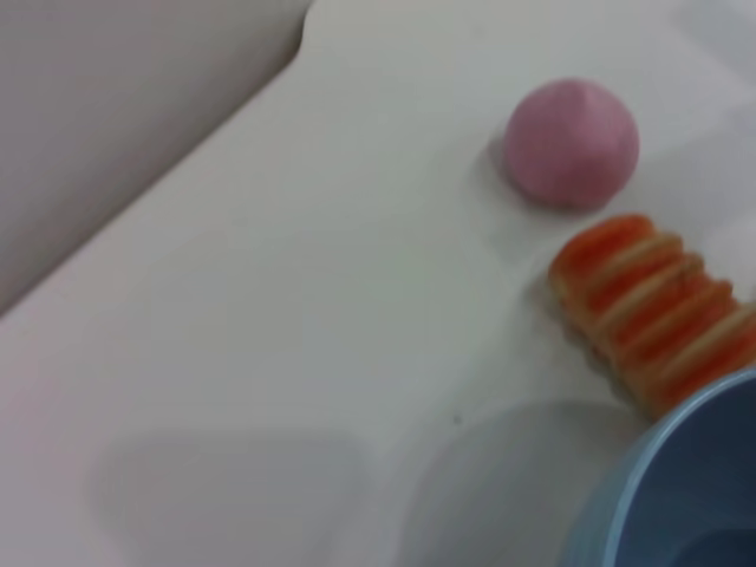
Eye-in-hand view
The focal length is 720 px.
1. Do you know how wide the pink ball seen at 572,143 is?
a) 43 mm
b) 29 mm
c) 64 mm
c
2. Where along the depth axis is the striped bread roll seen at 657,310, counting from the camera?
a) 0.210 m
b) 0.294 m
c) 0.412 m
b
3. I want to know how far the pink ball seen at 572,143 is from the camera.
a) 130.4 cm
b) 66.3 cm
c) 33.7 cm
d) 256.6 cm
c
